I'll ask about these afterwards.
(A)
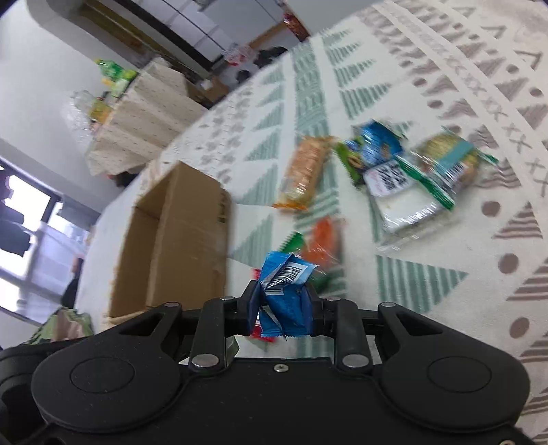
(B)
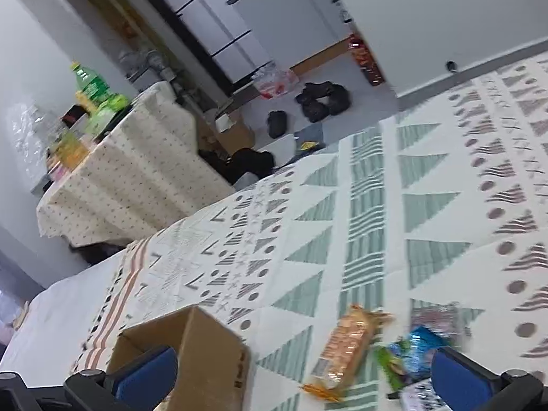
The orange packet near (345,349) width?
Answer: 3.9 centimeters.
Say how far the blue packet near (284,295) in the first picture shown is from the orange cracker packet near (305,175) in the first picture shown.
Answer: 16.9 centimeters.
